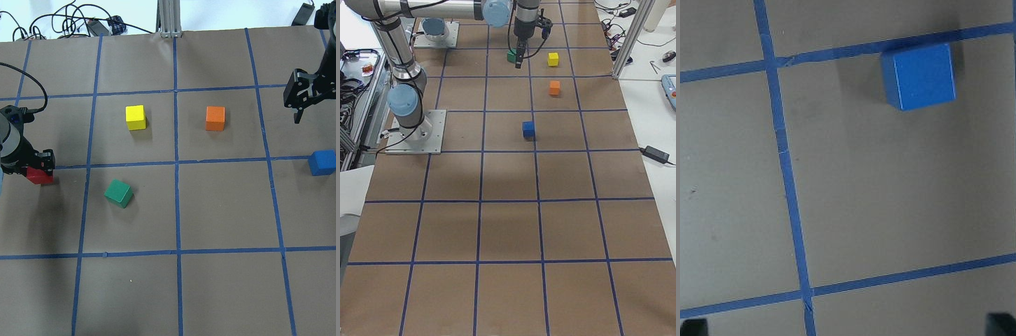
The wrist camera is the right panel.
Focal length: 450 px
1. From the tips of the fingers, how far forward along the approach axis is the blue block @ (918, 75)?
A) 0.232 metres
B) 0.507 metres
A
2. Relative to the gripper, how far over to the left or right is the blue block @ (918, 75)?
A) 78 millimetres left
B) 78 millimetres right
B
